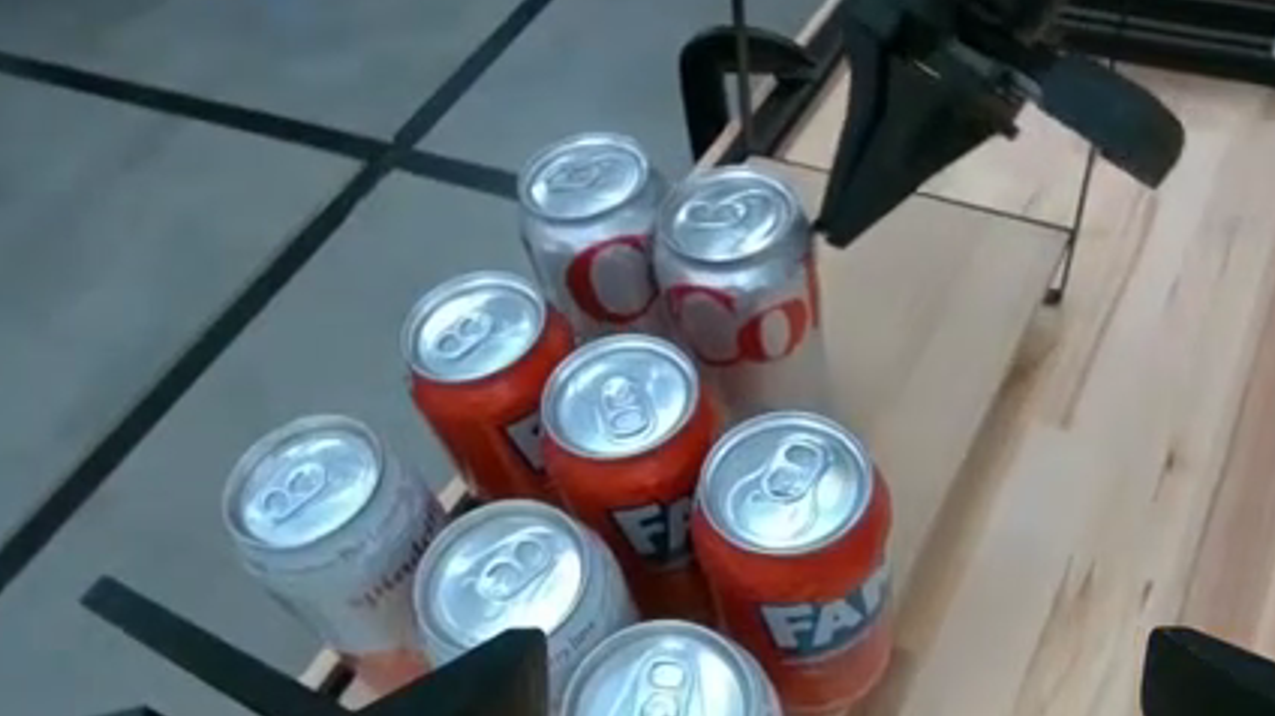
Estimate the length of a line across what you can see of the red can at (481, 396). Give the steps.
True size ≈ 8.4 cm
Edge pixels: (471, 487), (496, 274)
Size in pixels = sqrt((496 - 471)^2 + (487 - 274)^2) = 214 px
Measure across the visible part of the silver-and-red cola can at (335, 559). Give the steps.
True size ≈ 6.3 cm
Edge pixels: (290, 609), (416, 472)
Size in pixels = sqrt((416 - 290)^2 + (609 - 472)^2) = 186 px
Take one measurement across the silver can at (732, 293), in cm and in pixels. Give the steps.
True size ≈ 5.9 cm
Edge pixels: (666, 301), (815, 284)
Size in pixels = sqrt((815 - 666)^2 + (301 - 284)^2) = 150 px
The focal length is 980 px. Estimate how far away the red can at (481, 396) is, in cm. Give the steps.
Distance = focal length * true size / size in pixels = 980 * 8.4 / 214 = 38.5 cm
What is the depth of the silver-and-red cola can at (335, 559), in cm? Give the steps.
Distance = focal length * true size / size in pixels = 980 * 6.3 / 186 = 33.2 cm
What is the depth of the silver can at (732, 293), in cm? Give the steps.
Distance = focal length * true size / size in pixels = 980 * 5.9 / 150 = 38.5 cm
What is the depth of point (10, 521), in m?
1.655
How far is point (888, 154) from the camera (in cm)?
36.7
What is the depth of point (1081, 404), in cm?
51.7
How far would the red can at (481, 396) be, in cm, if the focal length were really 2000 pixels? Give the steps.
Distance = focal length * true size / size in pixels = 2000 * 8.4 / 214 = 78.5 cm
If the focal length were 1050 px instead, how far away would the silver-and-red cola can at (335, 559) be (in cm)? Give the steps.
Distance = focal length * true size / size in pixels = 1050 * 6.3 / 186 = 35.6 cm
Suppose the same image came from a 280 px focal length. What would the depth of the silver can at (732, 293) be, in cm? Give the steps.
Distance = focal length * true size / size in pixels = 280 * 5.9 / 150 = 11.0 cm
